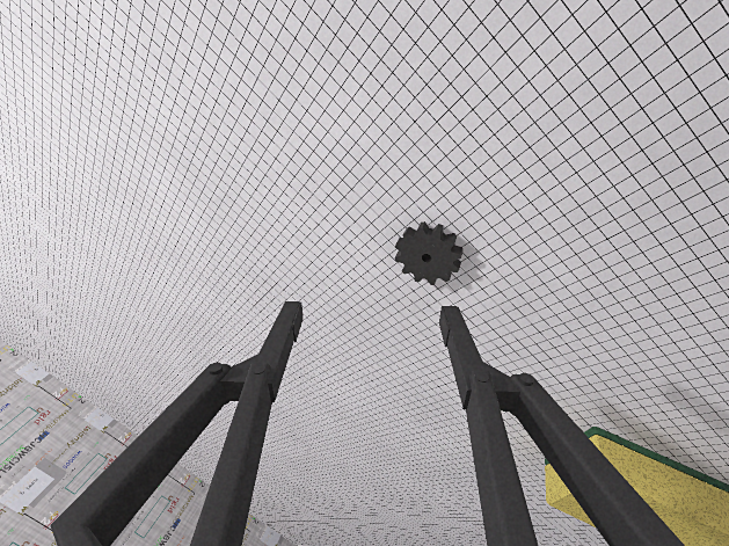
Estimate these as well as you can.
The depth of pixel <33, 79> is 10.1in.
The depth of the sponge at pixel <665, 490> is 9.2in.
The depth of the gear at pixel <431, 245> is 8.2in.
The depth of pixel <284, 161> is 8.7in.
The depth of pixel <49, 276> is 17.7in.
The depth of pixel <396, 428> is 14.3in.
